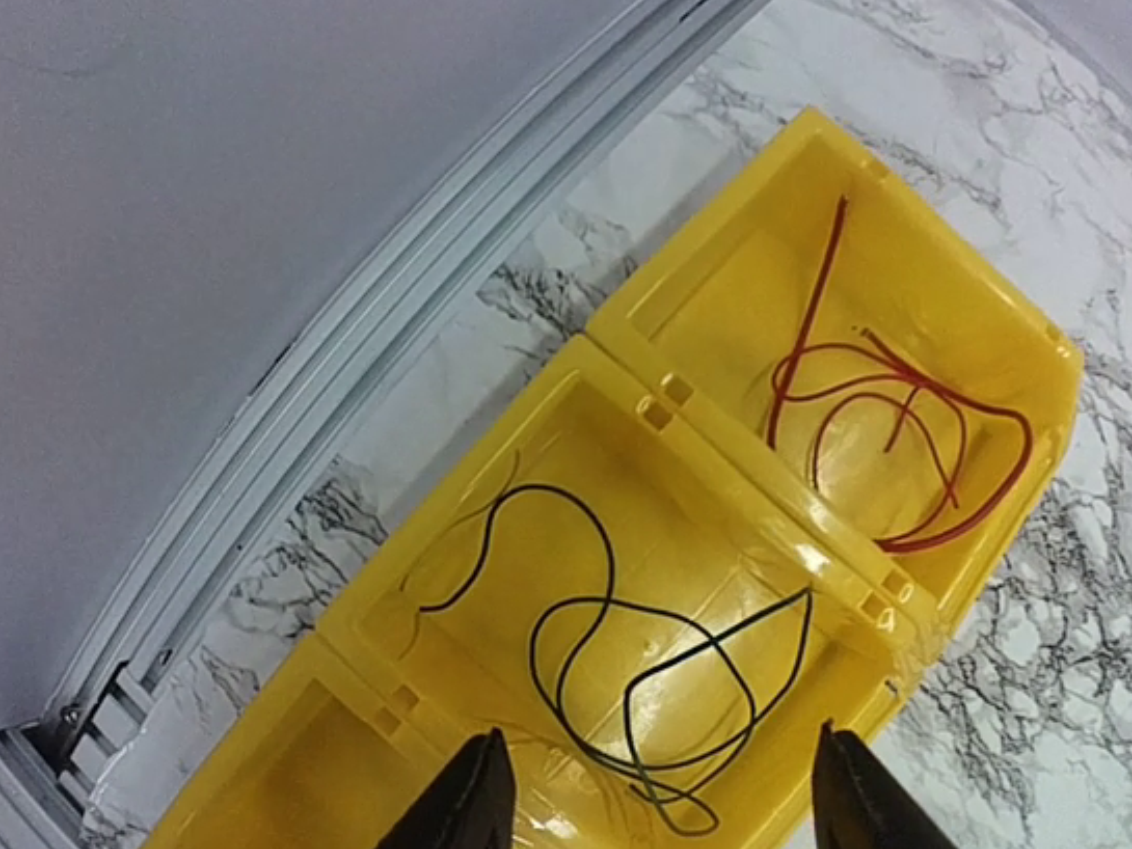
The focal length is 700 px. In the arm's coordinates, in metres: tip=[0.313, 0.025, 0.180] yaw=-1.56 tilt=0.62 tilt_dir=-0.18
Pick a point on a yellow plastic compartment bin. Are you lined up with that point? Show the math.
Yellow plastic compartment bin: at (707, 551)
Going straight down, the gripper lands at: (604, 622)
Gap right in the picture ≈ 0.041 m
Gap up in the picture ≈ 0.028 m
Picture right, in the arm's axes = (cos(yaw), sin(yaw)) = (cos(-1.56), sin(-1.56)) = (0.011, -1.000)
Picture up, in the arm's axes = (-sin(yaw), cos(yaw)) = (1.000, 0.011)
Move = gap right × picture right + gap up × picture up = 0.041 × (0.011, -1.000) + 0.028 × (1.000, 0.011) = (0.028, -0.041) m
Goal = tip + move = (0.313, 0.025) + (0.028, -0.041) = (0.341, -0.016) m
Length of the move = √(0.028² + (-0.041)²) = 0.050 m
Lined up (within 0.02 m)? 0.050 ≥ 0.02, so no
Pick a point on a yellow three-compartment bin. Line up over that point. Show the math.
Yellow three-compartment bin: at (640, 422)
Going straight down, the gripper lands at: (604, 622)
Gap right in the picture ≈ 0.008 m
Gap up in the picture ≈ 0.068 m
Picture right, in the arm's axes = (cos(yaw), sin(yaw)) = (cos(-1.56), sin(-1.56)) = (0.011, -1.000)
Picture up, in the arm's axes = (-sin(yaw), cos(yaw)) = (1.000, 0.011)
Move = gap right × picture right + gap up × picture up = 0.008 × (0.011, -1.000) + 0.068 × (1.000, 0.011) = (0.068, -0.007) m
Goal = tip + move = (0.313, 0.025) + (0.068, -0.007) = (0.381, 0.018) m
Length of the move = √(0.068² + (-0.007)²) = 0.068 m
Already lined up (within 0.02 m)? 0.068 ≥ 0.02, so no
